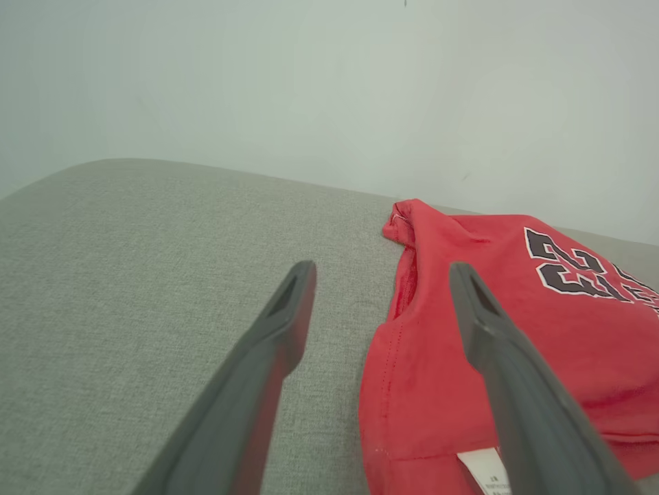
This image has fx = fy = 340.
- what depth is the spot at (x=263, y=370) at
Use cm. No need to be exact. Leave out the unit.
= 7
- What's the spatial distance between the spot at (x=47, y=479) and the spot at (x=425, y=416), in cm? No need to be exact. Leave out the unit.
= 18
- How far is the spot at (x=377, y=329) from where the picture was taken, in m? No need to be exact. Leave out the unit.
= 0.21
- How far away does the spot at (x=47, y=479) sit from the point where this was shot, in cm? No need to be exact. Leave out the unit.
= 15
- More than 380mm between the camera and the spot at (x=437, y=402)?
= nope
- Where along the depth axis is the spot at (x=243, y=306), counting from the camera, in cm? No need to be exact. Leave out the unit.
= 23
